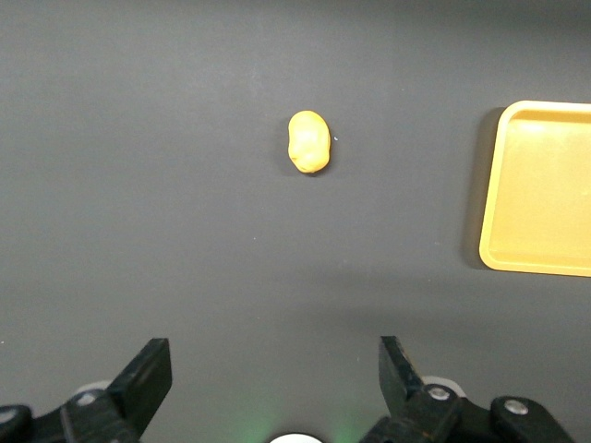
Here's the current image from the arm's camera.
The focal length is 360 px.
Operator: Give the distance from the end effector fingertips to the potato. (in m)
Robot: 0.416
